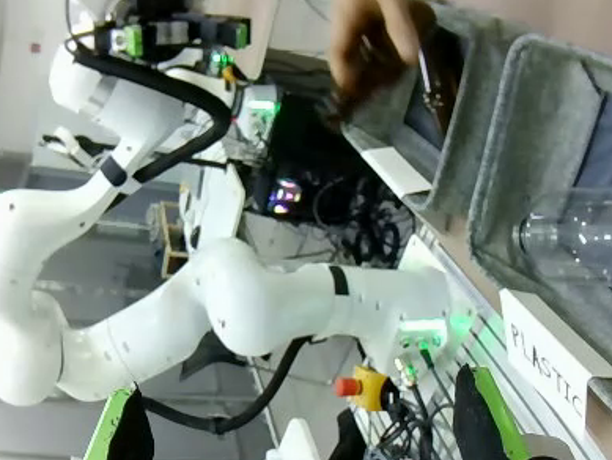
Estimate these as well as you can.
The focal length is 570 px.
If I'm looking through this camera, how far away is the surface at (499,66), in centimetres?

Somewhere near 54.7 centimetres.

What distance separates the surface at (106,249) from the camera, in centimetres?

The surface at (106,249) sits about 467.0 centimetres away.

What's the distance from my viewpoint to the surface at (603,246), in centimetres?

The surface at (603,246) sits about 47.7 centimetres away.

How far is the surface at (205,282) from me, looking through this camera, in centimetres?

Looks like 80.4 centimetres.

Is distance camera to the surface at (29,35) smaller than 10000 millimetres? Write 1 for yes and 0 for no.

1

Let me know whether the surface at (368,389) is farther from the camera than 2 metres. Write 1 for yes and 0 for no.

0

